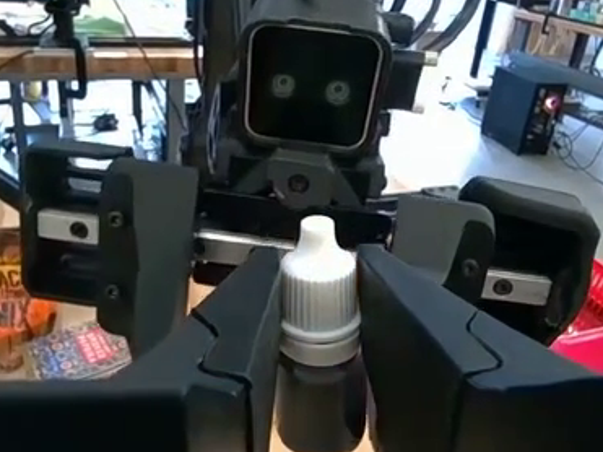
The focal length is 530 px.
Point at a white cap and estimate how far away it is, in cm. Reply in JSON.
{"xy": [319, 265], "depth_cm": 9.3}
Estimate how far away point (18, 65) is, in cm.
142.2
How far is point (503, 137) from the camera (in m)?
3.589
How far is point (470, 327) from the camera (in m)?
0.070
